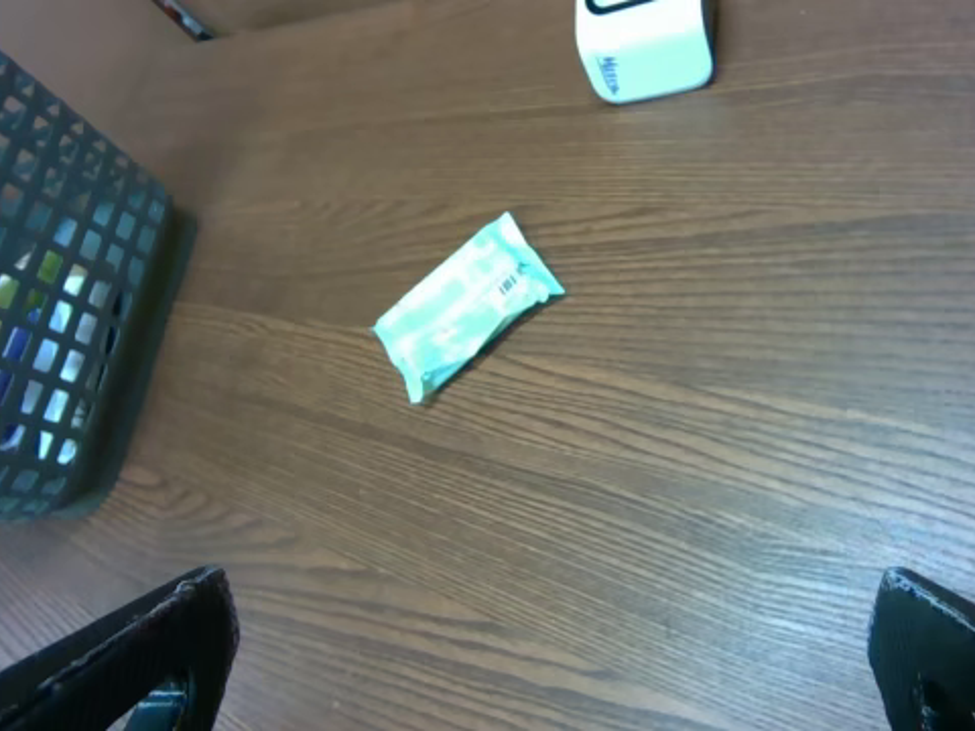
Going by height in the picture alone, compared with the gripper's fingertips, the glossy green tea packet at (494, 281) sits higher.
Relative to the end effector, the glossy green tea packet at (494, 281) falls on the left.
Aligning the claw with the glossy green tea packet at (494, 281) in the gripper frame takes 4.0 centimeters left and 6.8 centimeters down.
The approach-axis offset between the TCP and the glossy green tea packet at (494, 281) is 36.7 centimeters.
